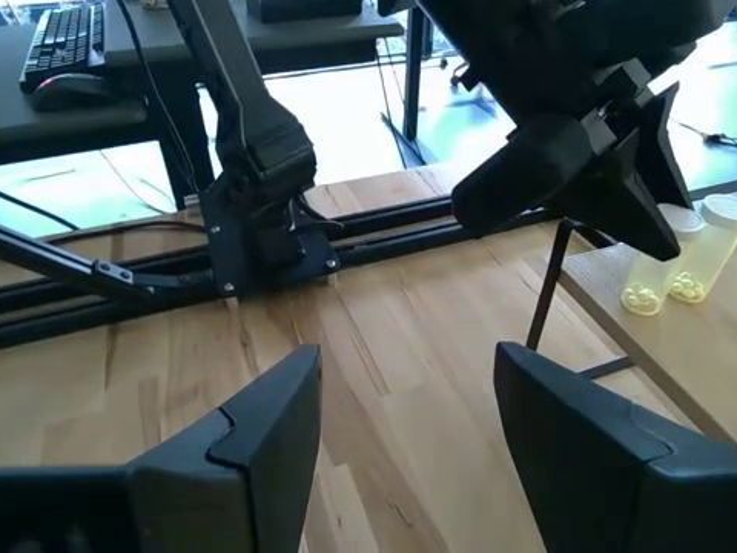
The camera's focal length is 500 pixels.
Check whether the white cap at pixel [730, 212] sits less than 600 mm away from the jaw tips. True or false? true
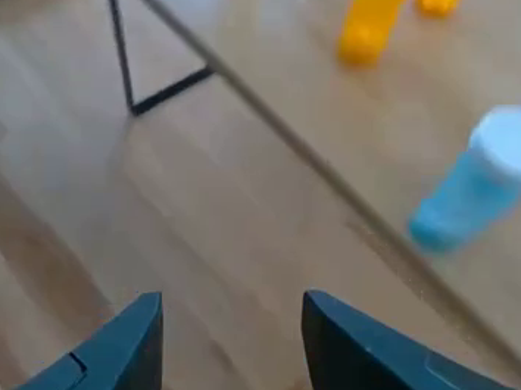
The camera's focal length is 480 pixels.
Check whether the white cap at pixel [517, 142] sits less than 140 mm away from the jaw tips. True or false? true
